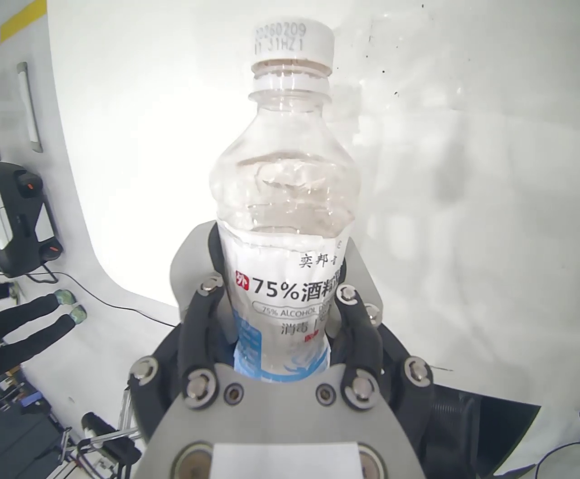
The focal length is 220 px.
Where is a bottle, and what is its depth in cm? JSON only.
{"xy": [284, 187], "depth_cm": 7.8}
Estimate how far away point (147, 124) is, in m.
0.166
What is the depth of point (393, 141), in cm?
11.9
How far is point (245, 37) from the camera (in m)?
0.123
